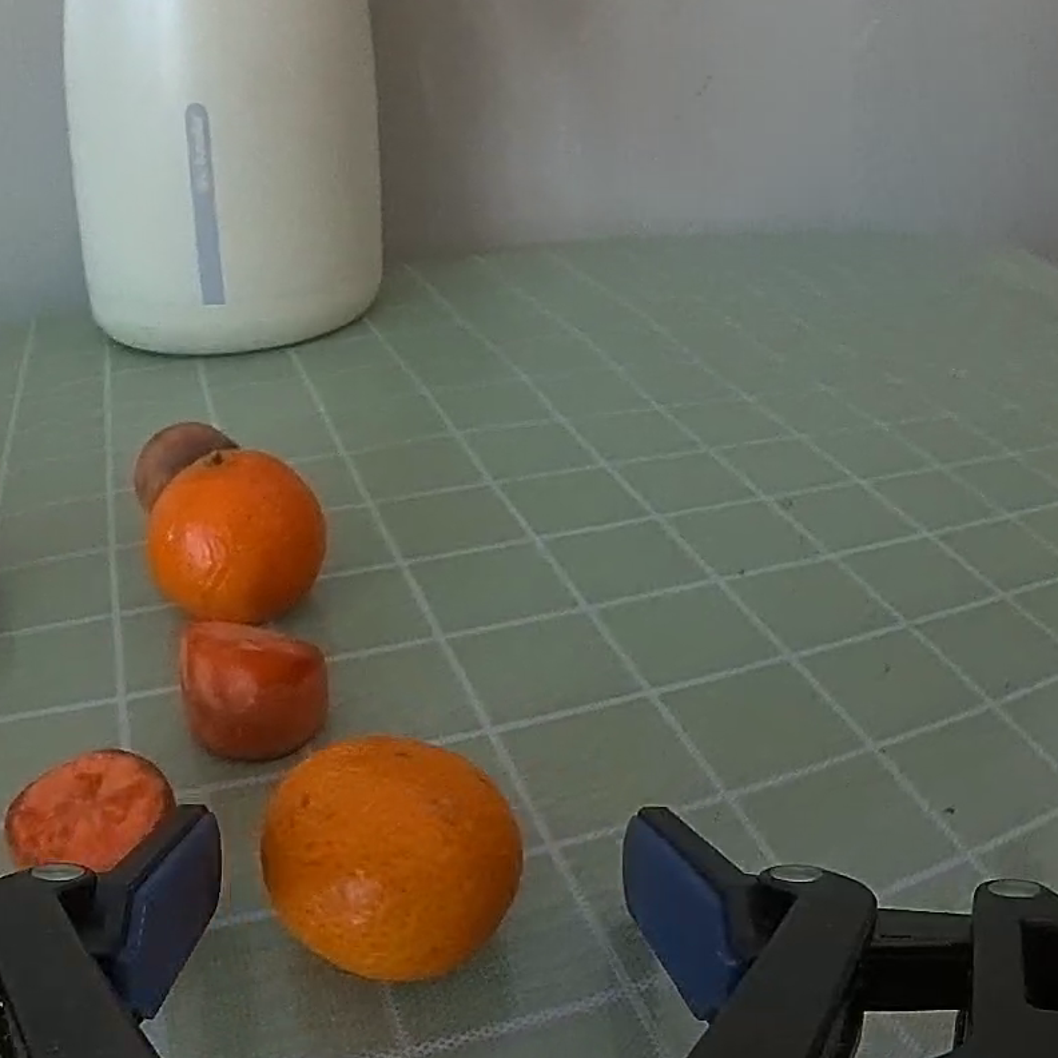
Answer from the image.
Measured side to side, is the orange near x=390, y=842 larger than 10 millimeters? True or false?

True.

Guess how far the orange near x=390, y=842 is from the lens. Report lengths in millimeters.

Looks like 125 millimeters.

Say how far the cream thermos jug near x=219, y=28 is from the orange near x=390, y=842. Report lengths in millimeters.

Looks like 310 millimeters.

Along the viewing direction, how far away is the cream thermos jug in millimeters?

It's 315 millimeters away.

